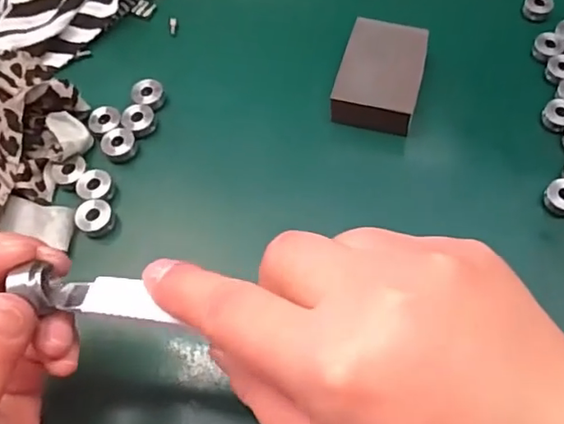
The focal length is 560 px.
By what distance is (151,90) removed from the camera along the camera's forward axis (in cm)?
36.5

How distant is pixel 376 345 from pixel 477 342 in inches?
1.15

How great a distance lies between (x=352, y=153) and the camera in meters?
0.354

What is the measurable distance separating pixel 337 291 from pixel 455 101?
24.1 cm

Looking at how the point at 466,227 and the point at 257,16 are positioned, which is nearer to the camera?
the point at 466,227

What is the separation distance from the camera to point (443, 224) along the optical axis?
0.330 metres

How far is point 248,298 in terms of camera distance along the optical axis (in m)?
0.165

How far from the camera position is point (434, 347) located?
0.143 m

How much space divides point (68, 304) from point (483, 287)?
0.481 feet

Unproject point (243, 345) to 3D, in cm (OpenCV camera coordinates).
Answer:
(-1.0, 3.6, 16.1)

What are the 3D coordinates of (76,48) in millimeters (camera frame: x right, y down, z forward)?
(-139, -113, 393)

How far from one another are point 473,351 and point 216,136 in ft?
0.828

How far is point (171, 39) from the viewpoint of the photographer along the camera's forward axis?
398 millimetres

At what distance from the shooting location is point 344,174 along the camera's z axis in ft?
1.155

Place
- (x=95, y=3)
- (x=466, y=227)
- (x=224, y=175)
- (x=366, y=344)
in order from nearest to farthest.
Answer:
(x=366, y=344), (x=466, y=227), (x=224, y=175), (x=95, y=3)

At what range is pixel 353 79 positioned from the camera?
13.38 inches

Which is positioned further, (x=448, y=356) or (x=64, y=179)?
(x=64, y=179)

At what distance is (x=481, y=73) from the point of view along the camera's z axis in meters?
0.359

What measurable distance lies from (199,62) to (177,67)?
0.015 metres

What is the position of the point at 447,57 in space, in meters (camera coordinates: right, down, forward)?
(0.114, -0.107, 0.366)

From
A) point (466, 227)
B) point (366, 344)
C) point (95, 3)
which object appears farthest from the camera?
point (95, 3)

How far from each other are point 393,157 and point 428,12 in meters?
0.120

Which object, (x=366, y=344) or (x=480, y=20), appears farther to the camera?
(x=480, y=20)
